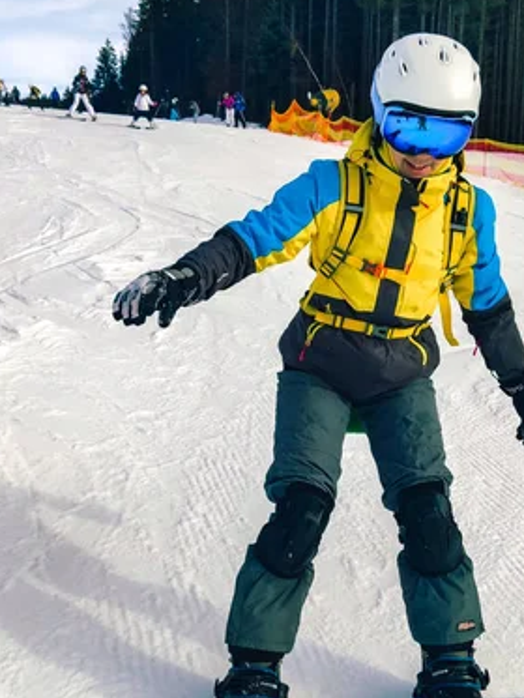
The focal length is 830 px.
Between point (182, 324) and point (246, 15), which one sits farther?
point (246, 15)

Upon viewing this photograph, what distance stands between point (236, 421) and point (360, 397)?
1945mm

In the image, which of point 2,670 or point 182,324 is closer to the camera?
point 2,670

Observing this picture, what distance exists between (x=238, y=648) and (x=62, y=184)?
10.0 meters

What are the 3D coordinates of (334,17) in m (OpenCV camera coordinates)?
(3.94, -17.84, 45.78)

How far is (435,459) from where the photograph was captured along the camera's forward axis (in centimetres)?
229

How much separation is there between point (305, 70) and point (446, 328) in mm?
44670

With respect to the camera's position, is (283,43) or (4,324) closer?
(4,324)

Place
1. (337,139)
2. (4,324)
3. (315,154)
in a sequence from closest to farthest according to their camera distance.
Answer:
(4,324) → (315,154) → (337,139)

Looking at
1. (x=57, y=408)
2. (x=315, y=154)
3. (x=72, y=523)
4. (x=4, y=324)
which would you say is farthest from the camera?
(x=315, y=154)

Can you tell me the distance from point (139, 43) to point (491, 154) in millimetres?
45797

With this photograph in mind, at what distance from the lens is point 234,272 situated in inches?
91.9

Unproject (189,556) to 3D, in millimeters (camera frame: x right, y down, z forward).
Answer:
(-262, 760, 3010)

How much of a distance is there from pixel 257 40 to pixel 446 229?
4798 centimetres

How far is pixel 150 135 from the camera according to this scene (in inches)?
756

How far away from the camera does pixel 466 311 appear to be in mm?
2616

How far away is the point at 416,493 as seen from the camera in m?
2.25

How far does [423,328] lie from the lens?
8.04 ft

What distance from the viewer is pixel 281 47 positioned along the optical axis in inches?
1784

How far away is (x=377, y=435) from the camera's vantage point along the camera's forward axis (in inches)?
94.0

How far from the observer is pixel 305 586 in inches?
84.2

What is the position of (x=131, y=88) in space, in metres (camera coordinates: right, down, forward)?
(-9.82, -19.73, 65.25)

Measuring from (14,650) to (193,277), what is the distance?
122cm
